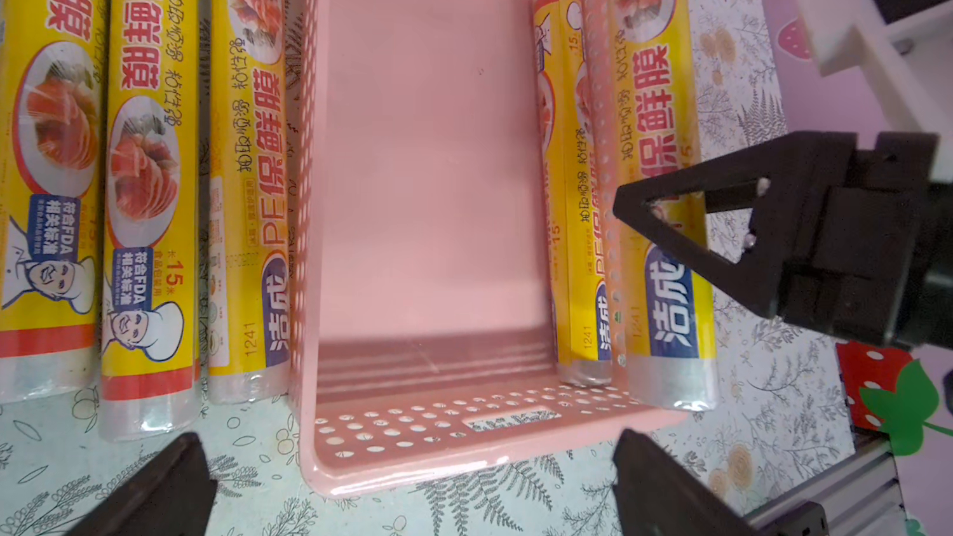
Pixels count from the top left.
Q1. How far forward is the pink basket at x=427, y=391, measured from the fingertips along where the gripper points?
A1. Around 135 millimeters.

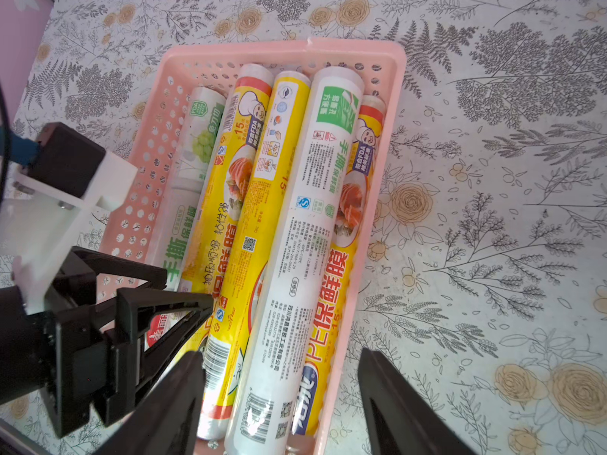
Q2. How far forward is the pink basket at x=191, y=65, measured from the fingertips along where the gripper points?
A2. Around 278 millimeters.

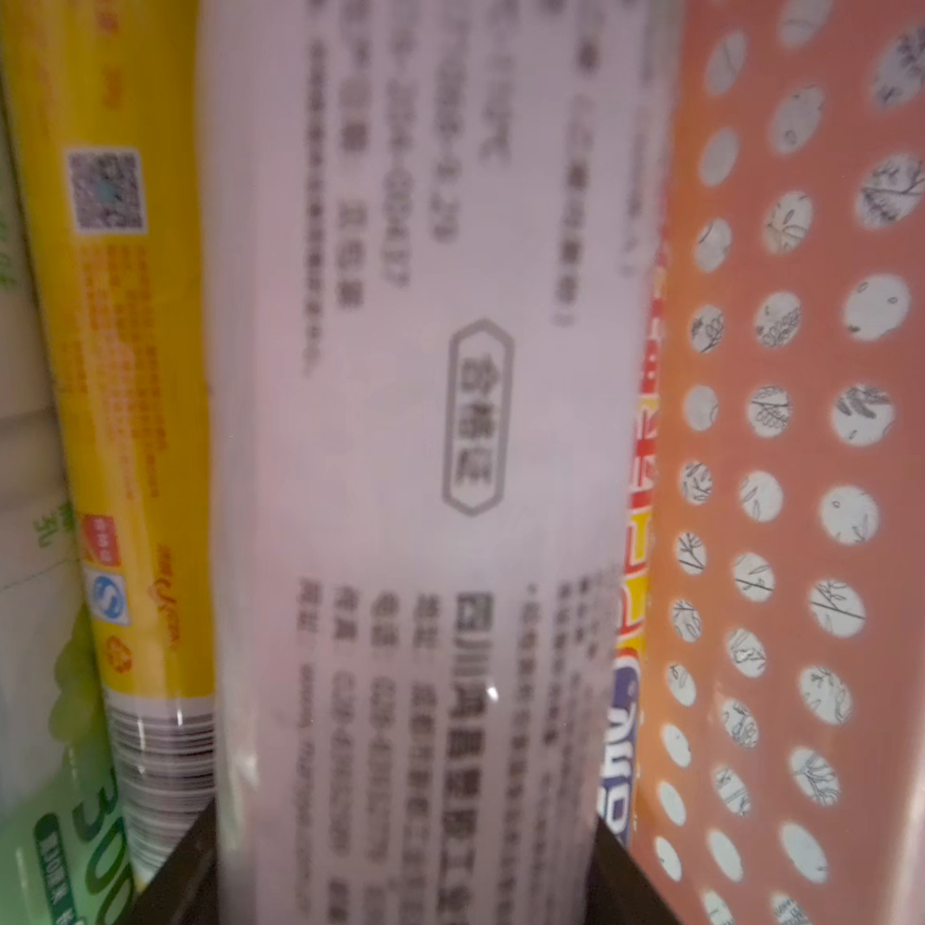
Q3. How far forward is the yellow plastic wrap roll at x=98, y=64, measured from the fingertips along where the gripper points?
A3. Around 32 millimeters.

